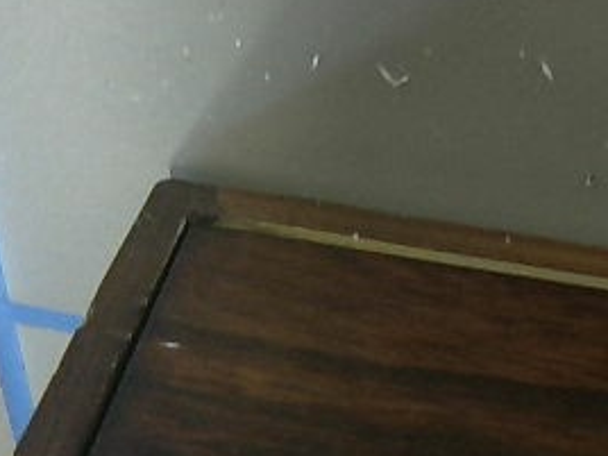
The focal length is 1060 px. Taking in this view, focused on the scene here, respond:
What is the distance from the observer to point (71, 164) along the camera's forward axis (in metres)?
0.306

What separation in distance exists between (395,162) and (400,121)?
14 millimetres

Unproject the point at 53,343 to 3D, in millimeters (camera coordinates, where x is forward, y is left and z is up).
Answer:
(363, 80, -38)

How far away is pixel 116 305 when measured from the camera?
10.32 inches

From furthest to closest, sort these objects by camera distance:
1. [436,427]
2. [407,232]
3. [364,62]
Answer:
1. [407,232]
2. [364,62]
3. [436,427]

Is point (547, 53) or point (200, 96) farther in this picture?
point (200, 96)

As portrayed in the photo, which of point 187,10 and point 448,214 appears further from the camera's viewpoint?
point 448,214

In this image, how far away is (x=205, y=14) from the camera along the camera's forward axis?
26.1cm

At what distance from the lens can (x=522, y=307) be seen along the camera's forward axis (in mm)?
263

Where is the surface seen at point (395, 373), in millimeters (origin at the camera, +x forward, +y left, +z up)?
(248, -21, -34)

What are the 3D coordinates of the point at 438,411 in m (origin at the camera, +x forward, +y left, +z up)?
(0.240, -0.031, -0.042)

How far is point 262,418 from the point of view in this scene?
0.238 m

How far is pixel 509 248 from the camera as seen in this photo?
27.5cm

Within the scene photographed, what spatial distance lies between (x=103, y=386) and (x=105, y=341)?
0.013 metres

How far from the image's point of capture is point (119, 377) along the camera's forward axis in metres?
0.248

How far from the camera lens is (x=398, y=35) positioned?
251mm

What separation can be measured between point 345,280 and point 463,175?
4.1cm

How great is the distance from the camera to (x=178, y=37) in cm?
26.7

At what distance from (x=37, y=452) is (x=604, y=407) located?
12.5cm

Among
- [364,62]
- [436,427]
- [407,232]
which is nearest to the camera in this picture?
[436,427]

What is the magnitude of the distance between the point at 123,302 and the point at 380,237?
0.066 metres

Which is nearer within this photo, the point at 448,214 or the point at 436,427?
the point at 436,427

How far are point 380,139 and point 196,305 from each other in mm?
62
